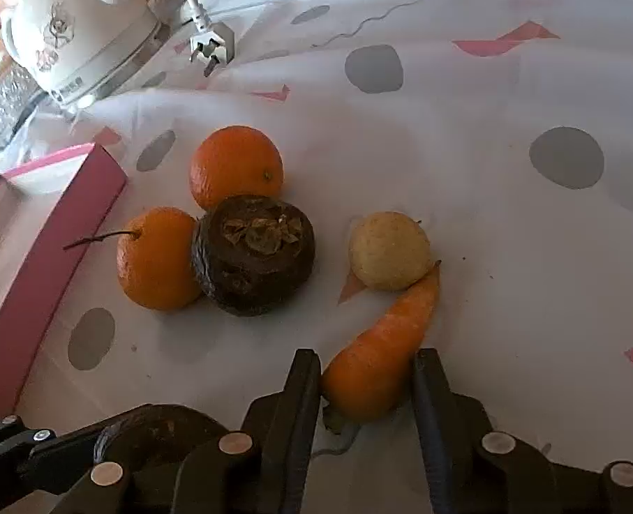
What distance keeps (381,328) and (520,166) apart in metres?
0.084

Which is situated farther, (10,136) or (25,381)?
(10,136)

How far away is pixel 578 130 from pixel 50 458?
0.225 m

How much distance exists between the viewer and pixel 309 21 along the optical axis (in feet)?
0.913

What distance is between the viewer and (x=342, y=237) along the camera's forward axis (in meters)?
0.160

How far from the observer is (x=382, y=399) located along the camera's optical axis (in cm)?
10.9

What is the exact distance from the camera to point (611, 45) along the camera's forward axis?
0.158 metres

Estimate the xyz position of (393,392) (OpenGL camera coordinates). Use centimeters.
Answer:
(2.0, -3.7, -11.0)

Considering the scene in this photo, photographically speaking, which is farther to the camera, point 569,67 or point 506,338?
point 569,67

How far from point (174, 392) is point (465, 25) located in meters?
0.232

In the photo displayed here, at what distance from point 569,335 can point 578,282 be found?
0.061 ft

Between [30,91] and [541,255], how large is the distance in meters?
0.706

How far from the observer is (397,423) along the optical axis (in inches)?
4.55

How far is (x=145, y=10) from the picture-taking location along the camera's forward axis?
0.372 metres

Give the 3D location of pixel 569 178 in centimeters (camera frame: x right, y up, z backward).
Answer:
(9.1, 2.8, -13.5)

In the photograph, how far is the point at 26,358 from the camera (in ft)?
0.585

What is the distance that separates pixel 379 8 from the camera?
0.814 ft

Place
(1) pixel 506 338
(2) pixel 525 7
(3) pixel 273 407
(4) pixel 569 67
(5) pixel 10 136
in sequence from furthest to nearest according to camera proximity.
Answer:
(5) pixel 10 136 > (2) pixel 525 7 > (4) pixel 569 67 > (1) pixel 506 338 > (3) pixel 273 407

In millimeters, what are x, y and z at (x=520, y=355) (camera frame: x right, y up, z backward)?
(59, -29, -112)

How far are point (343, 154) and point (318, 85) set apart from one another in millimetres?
54

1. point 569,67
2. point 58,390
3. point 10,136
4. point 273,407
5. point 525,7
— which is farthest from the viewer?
point 10,136

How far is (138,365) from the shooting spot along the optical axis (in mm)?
159

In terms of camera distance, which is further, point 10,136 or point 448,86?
point 10,136
